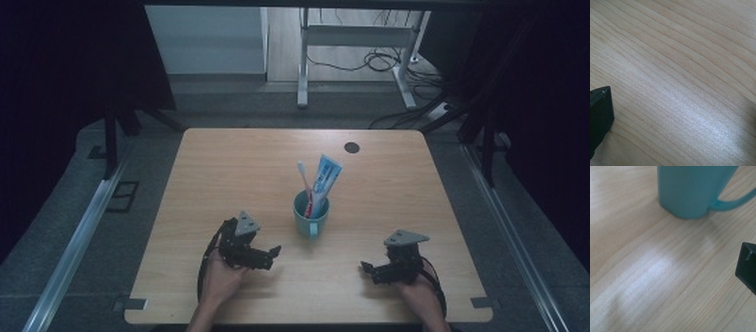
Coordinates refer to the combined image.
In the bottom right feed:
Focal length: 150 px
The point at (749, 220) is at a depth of 20.5 cm.
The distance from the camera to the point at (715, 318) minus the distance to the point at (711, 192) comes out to -2.2 cm.
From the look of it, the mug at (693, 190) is 15.2 cm from the camera.
